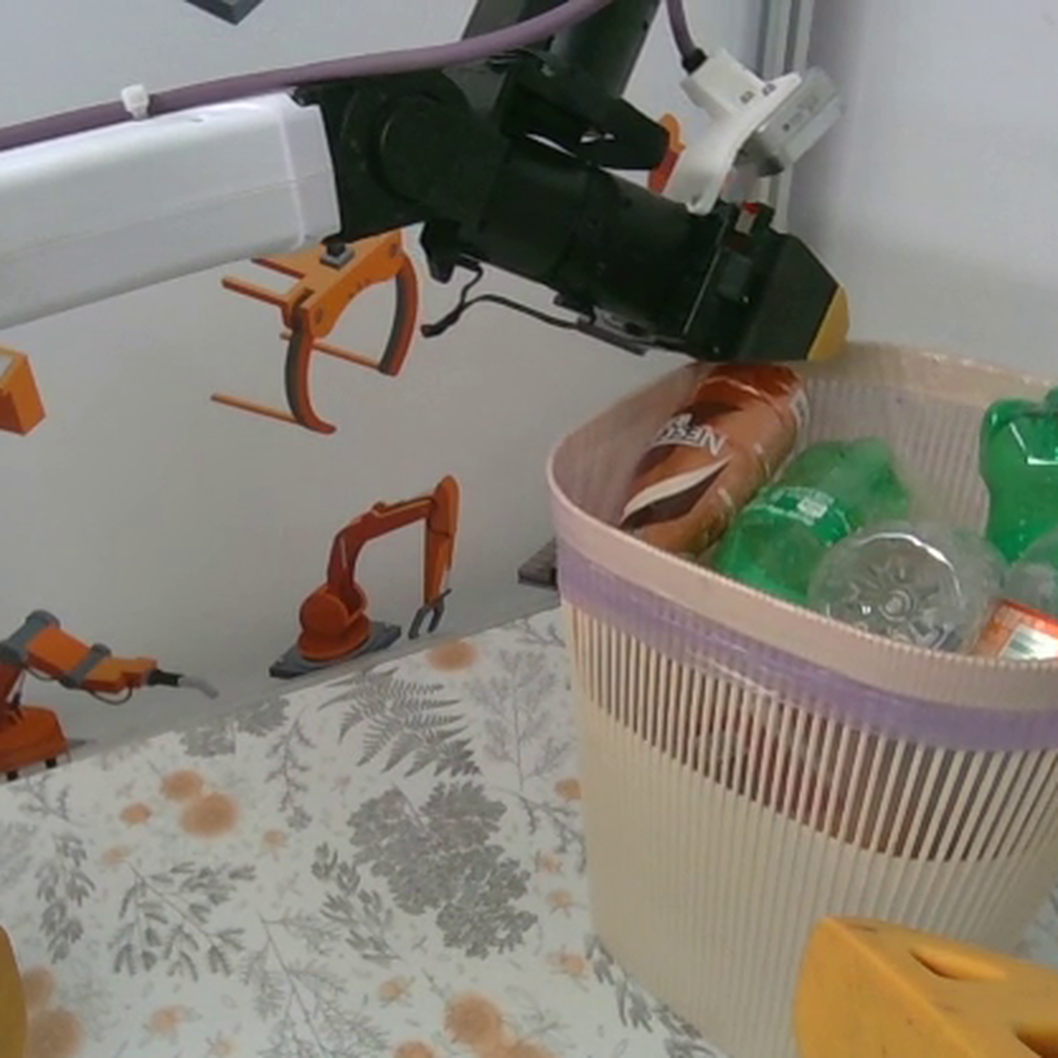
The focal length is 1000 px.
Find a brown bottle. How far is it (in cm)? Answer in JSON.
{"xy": [724, 442], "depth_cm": 46.5}
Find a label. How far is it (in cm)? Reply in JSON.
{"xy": [1018, 633], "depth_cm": 36.5}
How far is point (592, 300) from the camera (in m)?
0.450
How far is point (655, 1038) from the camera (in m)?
0.534
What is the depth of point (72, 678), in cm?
81.4
